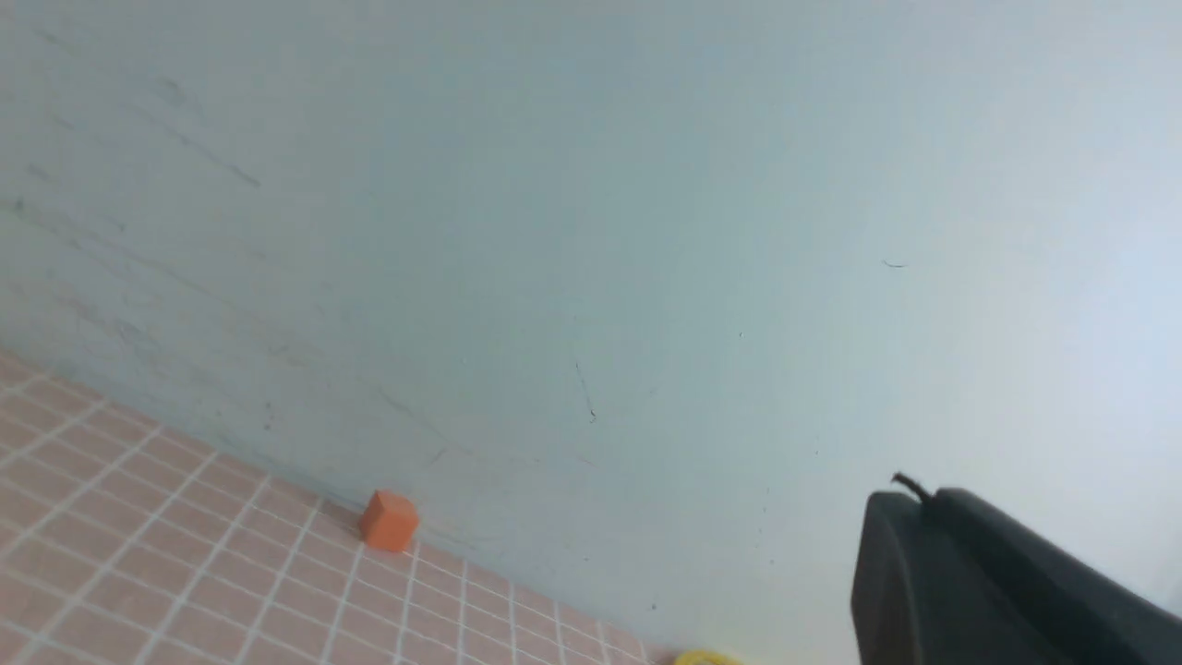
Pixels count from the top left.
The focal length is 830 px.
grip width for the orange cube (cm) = 5
